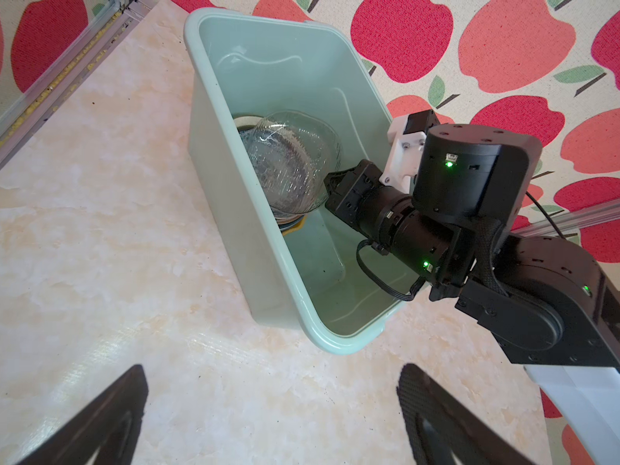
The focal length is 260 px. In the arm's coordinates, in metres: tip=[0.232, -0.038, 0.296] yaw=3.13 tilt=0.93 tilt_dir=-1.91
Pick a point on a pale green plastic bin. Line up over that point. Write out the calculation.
Pale green plastic bin: pixel (268, 65)
Spot straight below the gripper: (182, 353)
Gap right in the picture ≈ 0.057 m
Gap up in the picture ≈ 0.353 m
Picture right, in the arm's axes = (cos(yaw), sin(yaw)) = (cos(3.13), sin(3.13)) = (-1.000, 0.012)
Picture up, in the arm's axes = (-sin(yaw), cos(yaw)) = (-0.012, -1.000)
Move = gap right * picture right + gap up * picture up = 0.057 * (-1.000, 0.012) + 0.353 * (-0.012, -1.000) = (-0.061, -0.352) m
Goal = tip + move = (0.232, -0.038) + (-0.061, -0.352) = (0.171, -0.390) m
Length of the move = sqrt((-0.061)^2 + (-0.352)^2) = 0.357 m
Lined up to begin with (within 0.02 m)? 0.357 >= 0.02, so no
